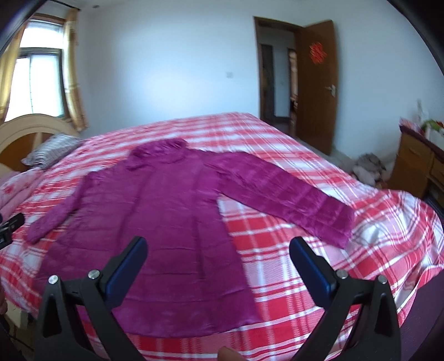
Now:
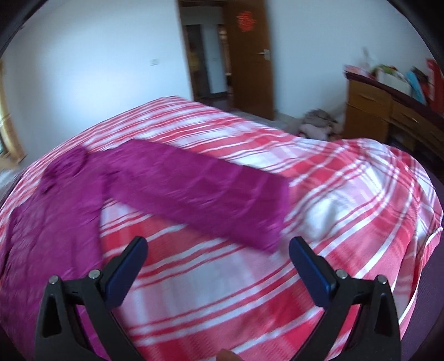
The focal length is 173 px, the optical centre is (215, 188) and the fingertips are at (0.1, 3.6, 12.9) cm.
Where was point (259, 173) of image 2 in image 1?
[338, 203]
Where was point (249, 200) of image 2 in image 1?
[333, 217]
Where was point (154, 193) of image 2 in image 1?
[269, 199]
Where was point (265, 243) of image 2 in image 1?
[340, 243]
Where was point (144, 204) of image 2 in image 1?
[257, 205]
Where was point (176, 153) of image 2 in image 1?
[283, 174]
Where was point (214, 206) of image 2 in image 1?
[312, 216]
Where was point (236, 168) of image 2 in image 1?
[324, 195]
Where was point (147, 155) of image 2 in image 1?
[255, 169]
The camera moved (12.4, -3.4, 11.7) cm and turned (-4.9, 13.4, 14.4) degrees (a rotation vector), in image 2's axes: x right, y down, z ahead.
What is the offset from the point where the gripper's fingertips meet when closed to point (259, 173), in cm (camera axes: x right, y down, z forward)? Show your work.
In image 1: (338, 203)
Lens distortion: too large to triangulate
Estimated depth: about 24.8 cm
Right of the camera: about 6.5 cm
Down from the camera: about -2.1 cm
Offset = (right, down, depth) - fingertips = (6.5, -2.1, 24.8) - (0.1, 3.6, 12.9) = (6.4, -5.7, 11.9) cm
Is that point where the fingertips would close? no
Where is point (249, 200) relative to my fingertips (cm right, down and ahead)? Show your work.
In image 1: (333, 217)
Lens distortion: too large to triangulate
Estimated depth: about 21.5 cm
Right of the camera = (x - centre x) * depth / focal length = (249 - 215) * 21.5 / 173 = 4.2 cm
Down from the camera = (y - centre y) * depth / focal length = (200 - 188) * 21.5 / 173 = 1.5 cm
Offset = (right, down, depth) - fingertips = (4.2, 1.5, 21.5) - (0.1, 3.6, 12.9) = (4.1, -2.1, 8.6) cm
Is that point where the fingertips would close? no
